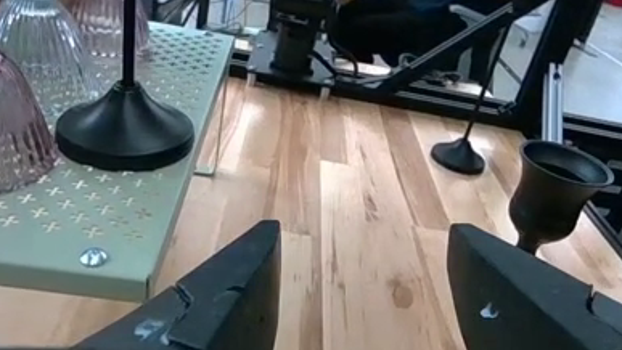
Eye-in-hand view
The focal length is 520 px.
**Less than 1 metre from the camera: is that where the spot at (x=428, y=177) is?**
Yes.

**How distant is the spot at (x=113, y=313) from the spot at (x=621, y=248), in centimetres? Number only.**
51.4

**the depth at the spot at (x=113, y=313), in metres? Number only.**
0.354

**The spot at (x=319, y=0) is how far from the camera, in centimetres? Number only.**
69.7

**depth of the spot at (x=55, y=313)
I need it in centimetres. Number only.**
34.5

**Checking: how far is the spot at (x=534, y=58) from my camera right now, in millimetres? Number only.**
754

